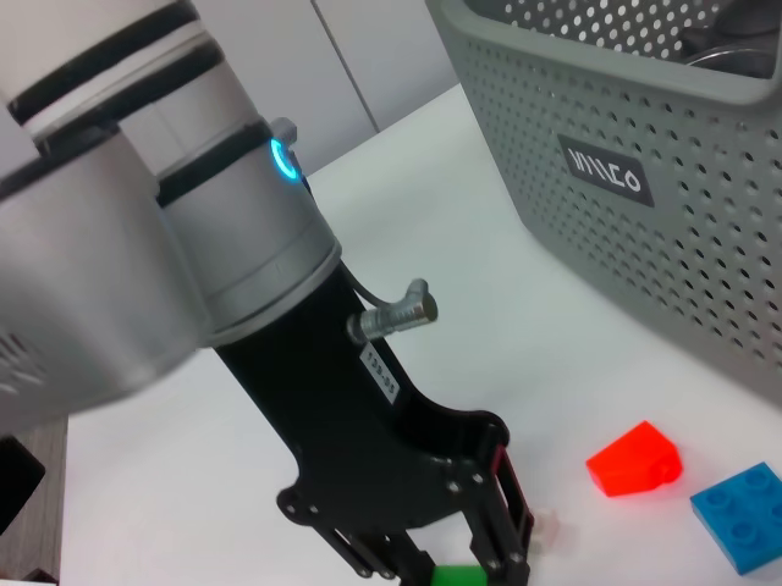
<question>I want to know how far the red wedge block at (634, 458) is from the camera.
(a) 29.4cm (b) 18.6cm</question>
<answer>a</answer>
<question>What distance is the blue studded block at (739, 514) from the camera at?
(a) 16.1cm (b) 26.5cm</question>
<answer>b</answer>
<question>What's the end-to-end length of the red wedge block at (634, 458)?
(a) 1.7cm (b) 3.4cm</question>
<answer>b</answer>
